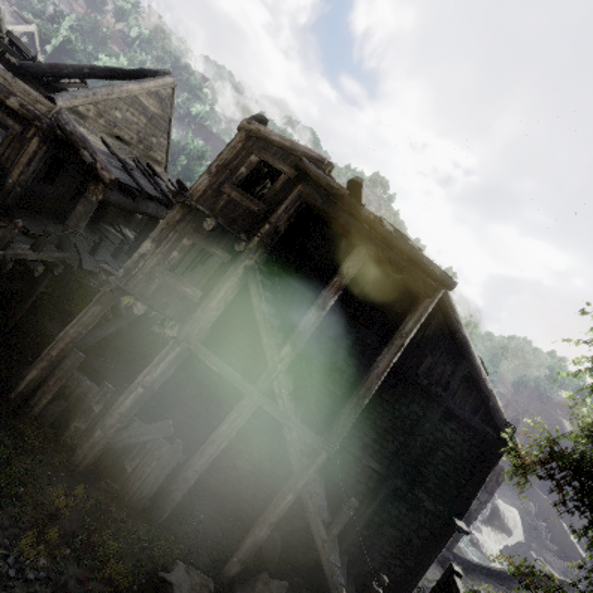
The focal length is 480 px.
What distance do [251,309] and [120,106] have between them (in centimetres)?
825

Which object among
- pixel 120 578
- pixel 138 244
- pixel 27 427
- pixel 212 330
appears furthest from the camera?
pixel 138 244

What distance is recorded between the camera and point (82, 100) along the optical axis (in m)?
14.7

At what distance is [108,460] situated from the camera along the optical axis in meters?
12.8

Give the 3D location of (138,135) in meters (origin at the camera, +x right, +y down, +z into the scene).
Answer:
(-5.85, -6.07, 18.56)

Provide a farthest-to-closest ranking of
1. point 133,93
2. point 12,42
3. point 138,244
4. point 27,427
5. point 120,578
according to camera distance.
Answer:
point 12,42 → point 138,244 → point 133,93 → point 27,427 → point 120,578

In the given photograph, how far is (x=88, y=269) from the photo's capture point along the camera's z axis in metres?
14.8

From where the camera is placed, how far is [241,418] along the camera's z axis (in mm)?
12593

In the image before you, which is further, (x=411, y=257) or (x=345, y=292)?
(x=345, y=292)

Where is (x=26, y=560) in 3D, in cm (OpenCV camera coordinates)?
(-530, 524, 1012)

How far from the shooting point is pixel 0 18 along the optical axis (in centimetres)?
2183

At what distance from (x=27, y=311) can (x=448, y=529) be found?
15.2 metres

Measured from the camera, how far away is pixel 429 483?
48.3ft

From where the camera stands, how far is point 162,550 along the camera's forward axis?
40.2 ft

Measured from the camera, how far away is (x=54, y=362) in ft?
42.3

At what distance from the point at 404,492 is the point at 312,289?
273 inches

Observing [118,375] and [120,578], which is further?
[118,375]

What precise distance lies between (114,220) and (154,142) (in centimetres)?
381

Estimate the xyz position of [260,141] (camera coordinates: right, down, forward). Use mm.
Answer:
(-900, -4147, 12857)

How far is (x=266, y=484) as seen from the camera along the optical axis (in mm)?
14823

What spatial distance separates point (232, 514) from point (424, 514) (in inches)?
234

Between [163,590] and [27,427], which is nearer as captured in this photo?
[163,590]

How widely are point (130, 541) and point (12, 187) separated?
9.88 meters
